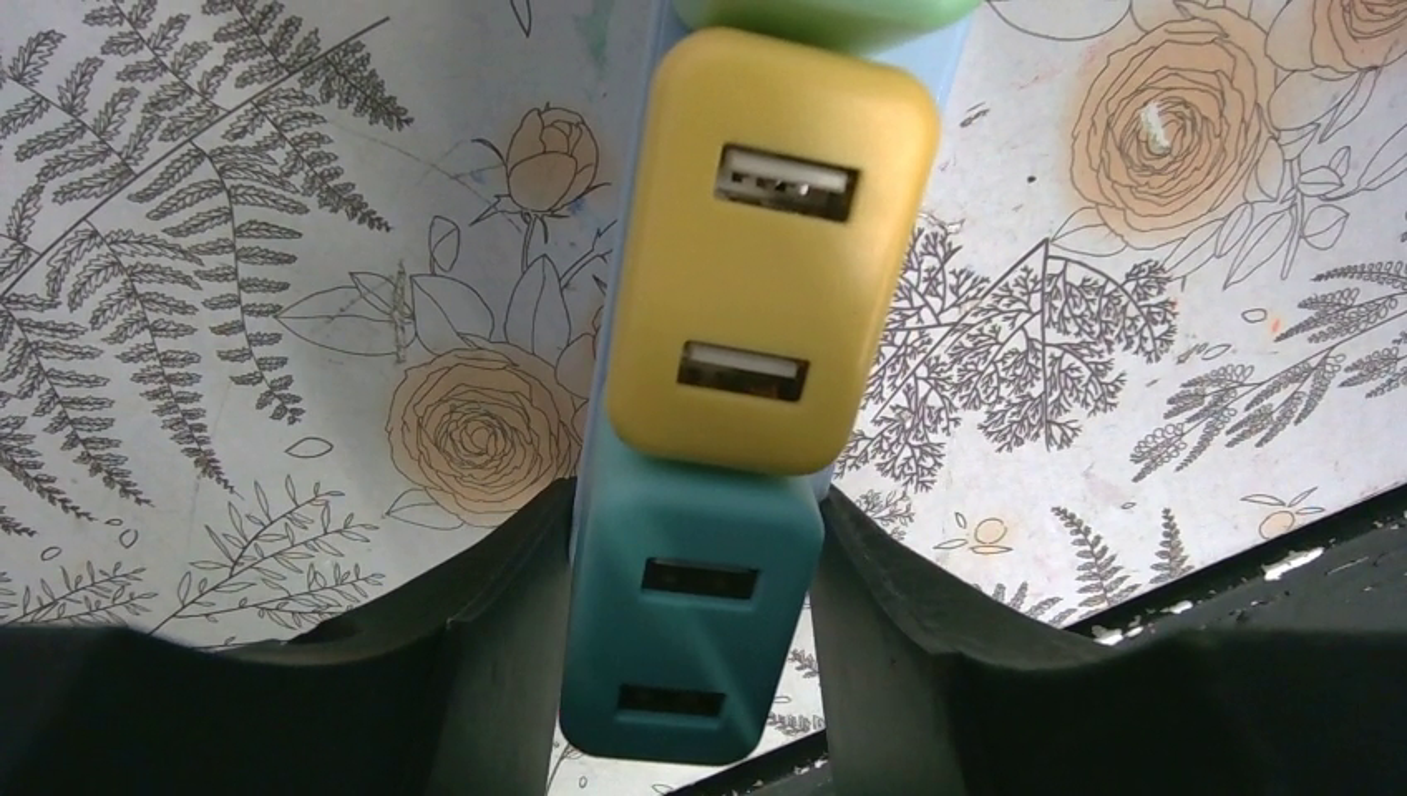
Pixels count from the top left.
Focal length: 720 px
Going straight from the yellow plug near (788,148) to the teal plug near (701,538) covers 1.7 in.
